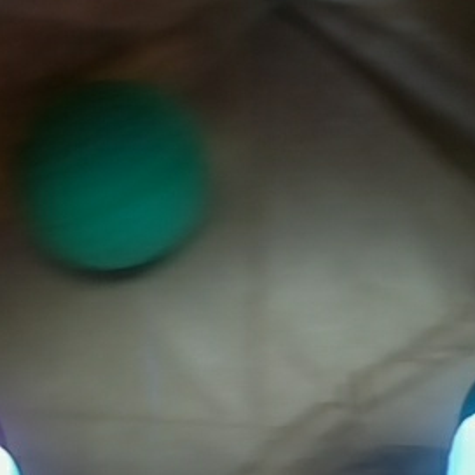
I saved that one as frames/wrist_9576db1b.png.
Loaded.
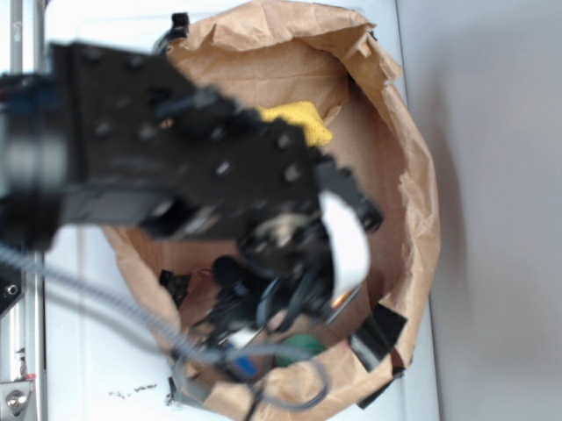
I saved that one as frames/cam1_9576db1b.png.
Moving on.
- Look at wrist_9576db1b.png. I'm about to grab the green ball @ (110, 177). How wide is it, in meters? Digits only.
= 0.045
